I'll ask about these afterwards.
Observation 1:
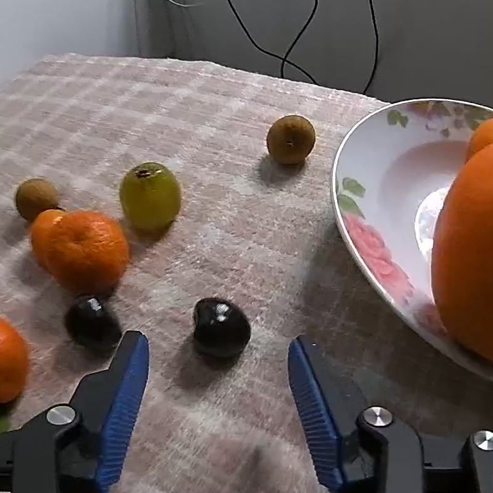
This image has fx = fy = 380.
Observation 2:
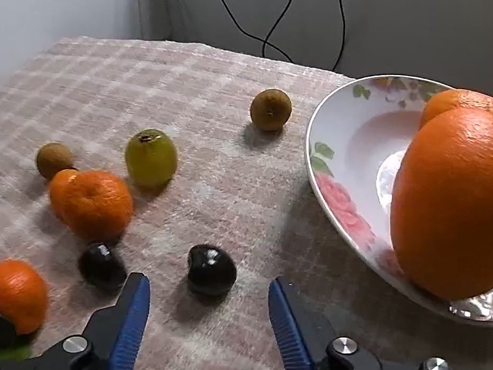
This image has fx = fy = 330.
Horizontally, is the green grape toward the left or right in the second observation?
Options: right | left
left
